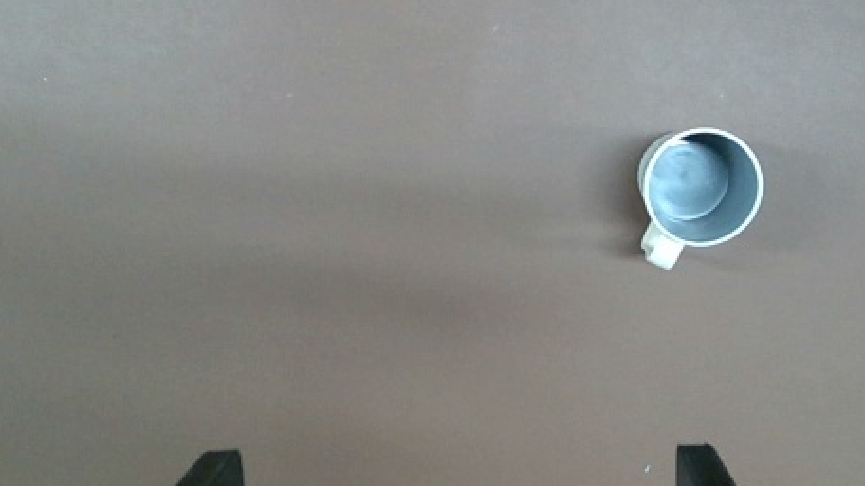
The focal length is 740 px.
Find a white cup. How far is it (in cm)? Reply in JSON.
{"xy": [699, 173], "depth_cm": 58.8}
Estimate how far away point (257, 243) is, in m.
0.646
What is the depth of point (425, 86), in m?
0.615
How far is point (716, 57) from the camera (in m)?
0.587
